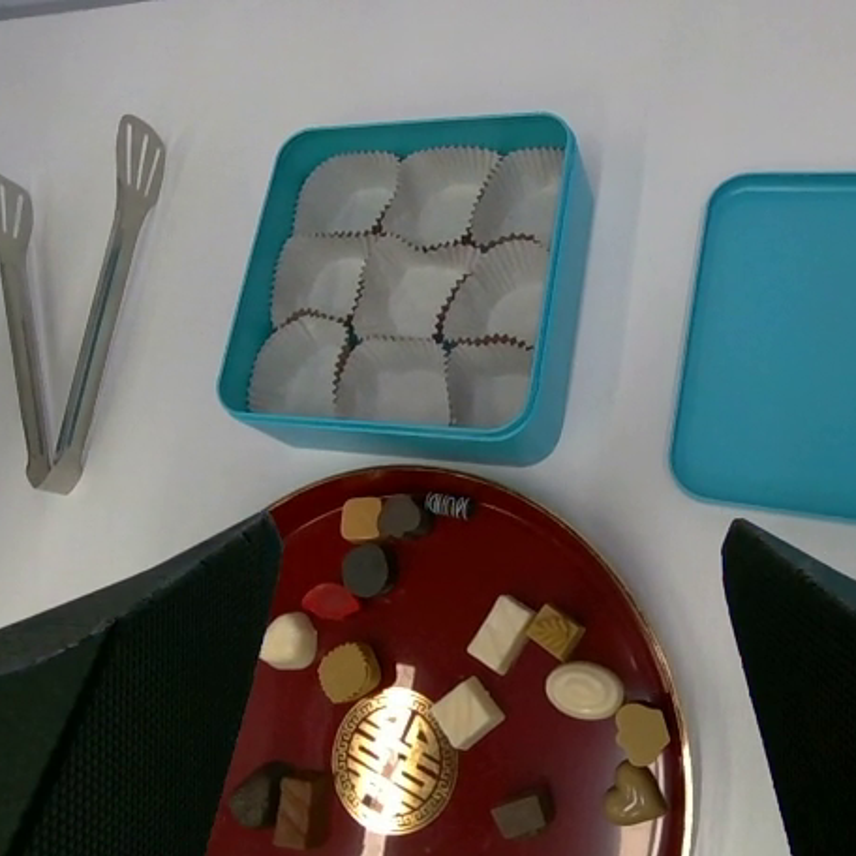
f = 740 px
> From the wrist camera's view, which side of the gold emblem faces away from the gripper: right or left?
left
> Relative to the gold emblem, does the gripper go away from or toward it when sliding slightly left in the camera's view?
toward
